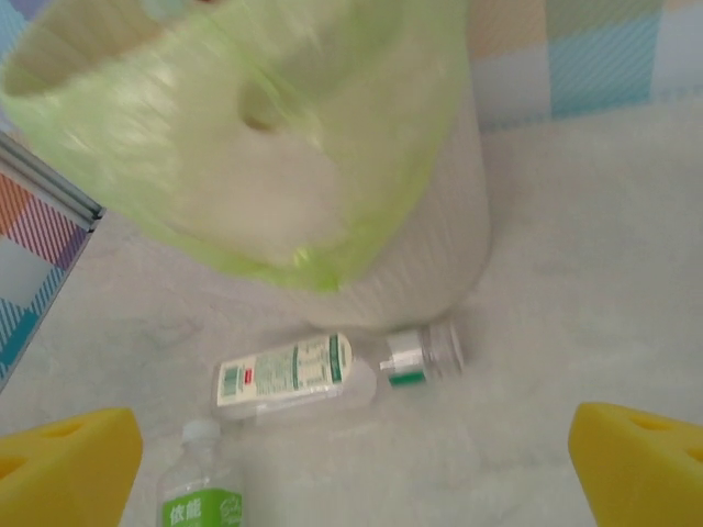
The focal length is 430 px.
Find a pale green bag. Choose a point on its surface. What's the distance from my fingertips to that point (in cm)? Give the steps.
Where the fingertips would meet: pixel (353, 427), depth ≈ 9.3 cm
Pale green bag: pixel (267, 134), depth ≈ 18.1 cm
Forward = object depth − fingertip depth = 18.1 − 9.3 = 8.8 cm
Right of the fingertips ≈ -3.5 cm
Down from the fingertips ≈ -9.0 cm
Straight-line distance = √(forward² + right² + down²) = √(8.8² + (-3.5)² + (-9.0)²) = 13.1 cm
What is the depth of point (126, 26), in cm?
32.0
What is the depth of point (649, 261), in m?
0.333
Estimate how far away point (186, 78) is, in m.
0.154
